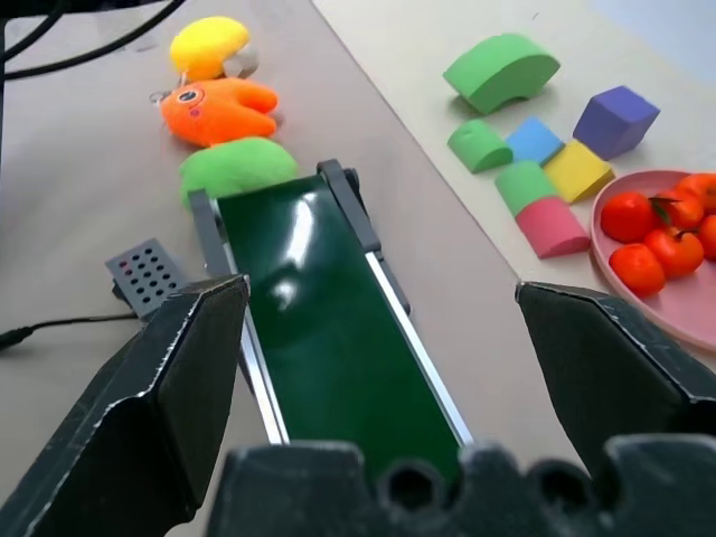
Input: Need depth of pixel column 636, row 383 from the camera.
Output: 0.064 m.
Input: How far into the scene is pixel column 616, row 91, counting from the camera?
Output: 0.420 m.
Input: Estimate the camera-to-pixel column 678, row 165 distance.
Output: 0.427 m.
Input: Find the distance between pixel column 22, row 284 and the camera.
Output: 0.330 m.
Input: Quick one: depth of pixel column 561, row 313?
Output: 0.084 m.
